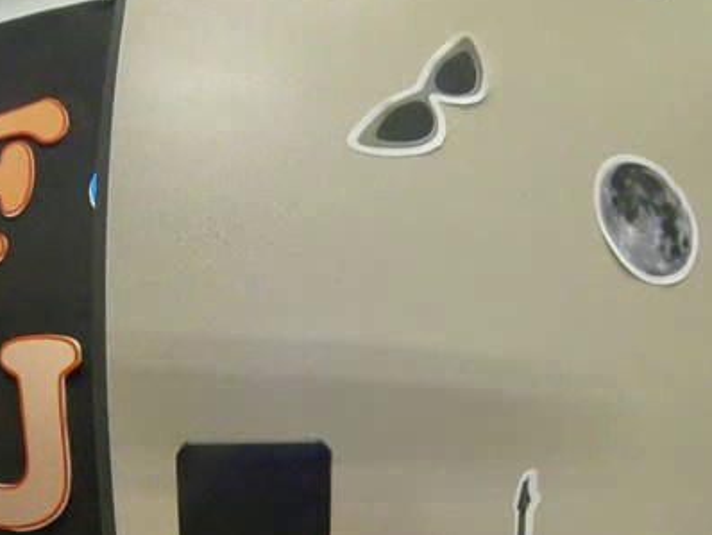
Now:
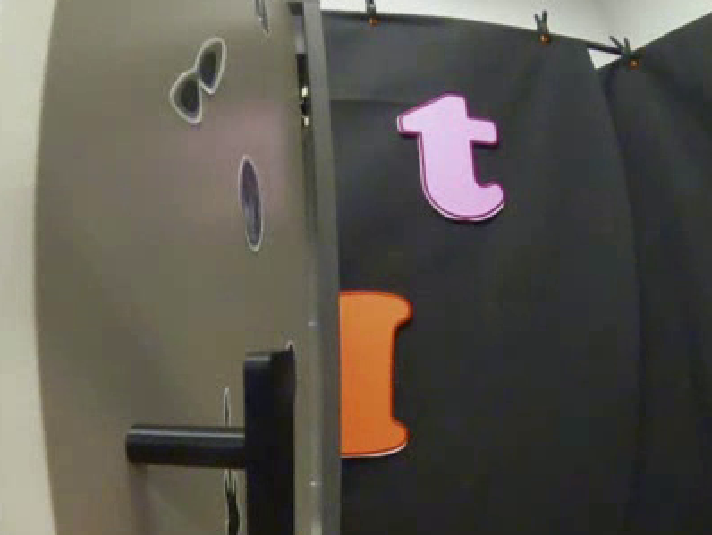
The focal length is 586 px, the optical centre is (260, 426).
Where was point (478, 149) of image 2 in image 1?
hidden
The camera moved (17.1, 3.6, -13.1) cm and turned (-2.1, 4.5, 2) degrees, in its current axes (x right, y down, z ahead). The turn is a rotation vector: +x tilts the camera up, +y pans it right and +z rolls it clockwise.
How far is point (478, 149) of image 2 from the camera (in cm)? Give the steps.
Match in image 1: hidden, so can't triangulate
Depth by eye ≈ 89.6 cm
